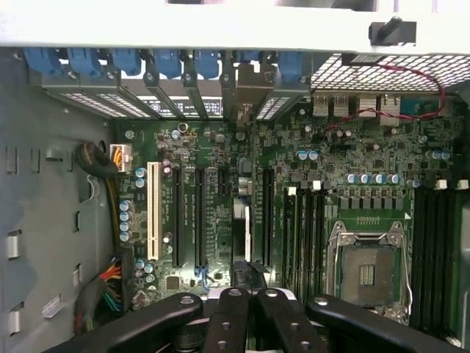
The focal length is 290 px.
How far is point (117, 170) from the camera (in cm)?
22.4
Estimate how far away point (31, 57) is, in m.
0.14
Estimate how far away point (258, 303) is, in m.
0.10
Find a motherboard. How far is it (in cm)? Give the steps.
Position in the image: (304, 195)
Edge pixels: (120, 206), (414, 212)
Apparent size = √((414 - 120)² + (212 - 206)²) = 294 px
Real size ≈ 27.3 cm
Depth = focal length × real size / apparent size = 290 × 27.3 / 294 = 26.9 cm
